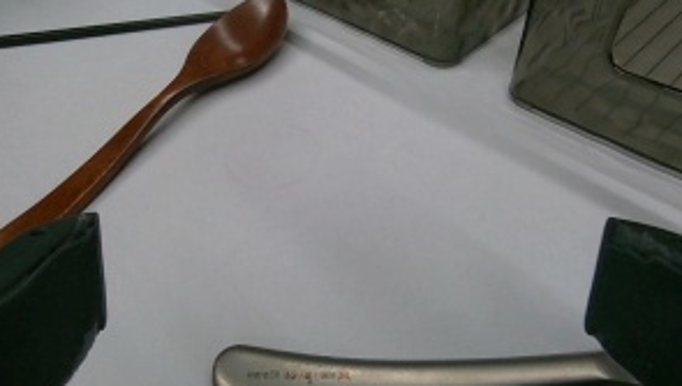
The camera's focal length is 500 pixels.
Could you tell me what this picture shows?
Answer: A brown wooden spoon, a metal handle and some see-through dark containers lie on a white surface, with two dark green gripper fingers at the sides.
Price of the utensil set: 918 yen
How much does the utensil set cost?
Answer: The utensil set costs 918 yen.
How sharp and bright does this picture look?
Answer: Slightly soft and rather dim
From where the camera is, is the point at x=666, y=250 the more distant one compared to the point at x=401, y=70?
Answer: No
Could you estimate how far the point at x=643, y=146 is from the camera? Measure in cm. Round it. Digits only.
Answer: 20
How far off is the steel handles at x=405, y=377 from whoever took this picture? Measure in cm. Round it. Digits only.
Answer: 14
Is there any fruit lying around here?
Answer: No, there isn't.
